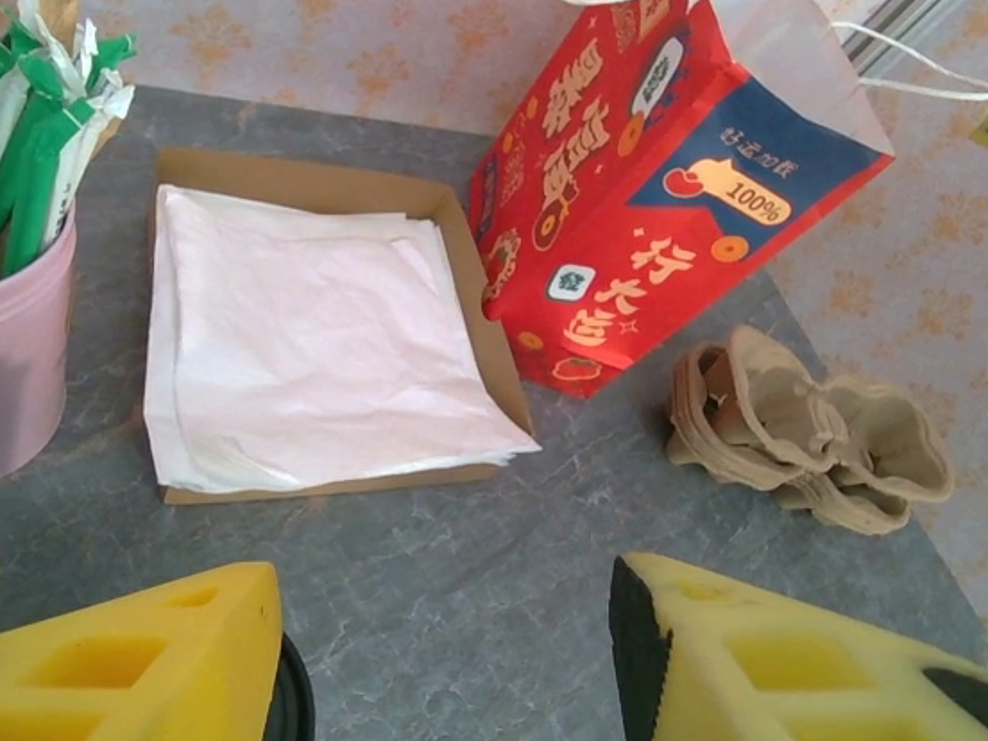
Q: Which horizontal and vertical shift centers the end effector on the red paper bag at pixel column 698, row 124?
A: Move 13 cm right and 1 cm up to align with the red paper bag at pixel column 698, row 124.
